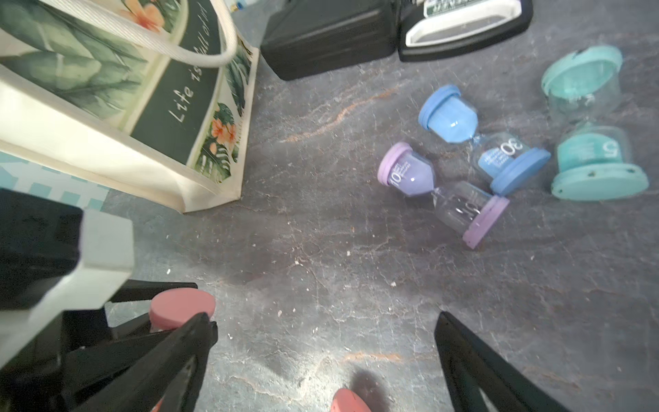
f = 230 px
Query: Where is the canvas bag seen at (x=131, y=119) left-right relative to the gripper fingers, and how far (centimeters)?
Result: For the canvas bag seen at (x=131, y=119): 19.5 cm left.
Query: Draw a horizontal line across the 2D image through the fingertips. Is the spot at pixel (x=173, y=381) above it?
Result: No.
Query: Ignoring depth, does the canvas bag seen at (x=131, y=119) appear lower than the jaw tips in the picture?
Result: No.
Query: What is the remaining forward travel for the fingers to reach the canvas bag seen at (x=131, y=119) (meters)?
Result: It's 0.175 m.
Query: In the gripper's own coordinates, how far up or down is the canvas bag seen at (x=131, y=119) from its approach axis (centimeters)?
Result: The gripper's vertical error to the canvas bag seen at (x=131, y=119), expressed in its own frame, is 5.2 cm up.
